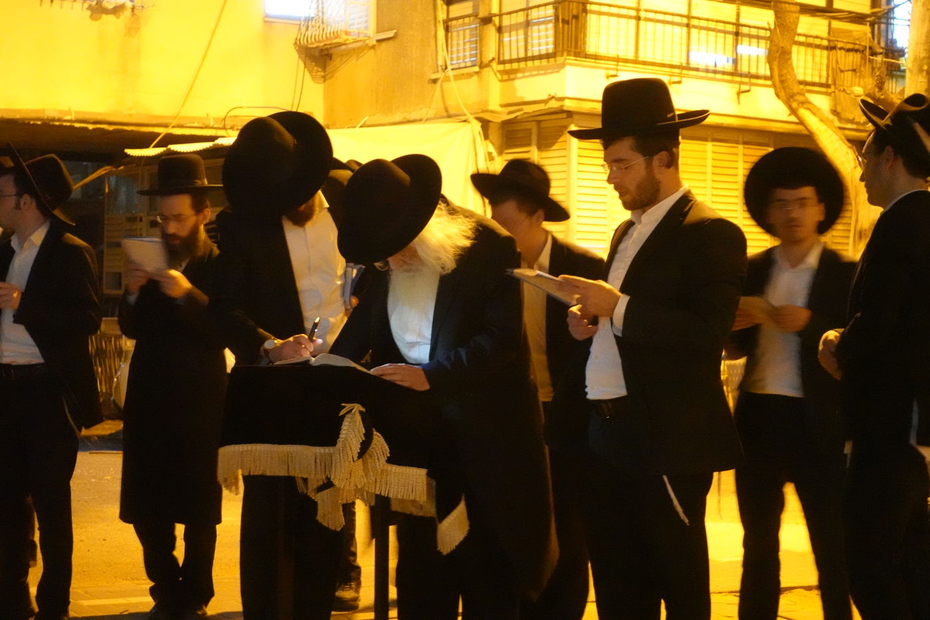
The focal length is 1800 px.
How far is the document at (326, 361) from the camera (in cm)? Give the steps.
Opposite edges: (272, 364), (369, 371)
Physical size ≈ 26.9 cm
Size in pixels = √((369 − 272)² + (371 − 364)²) = 97 px
Depth = focal length × physical size ÷ size in pixels = 1800 × 26.9 ÷ 97 = 499.2 cm
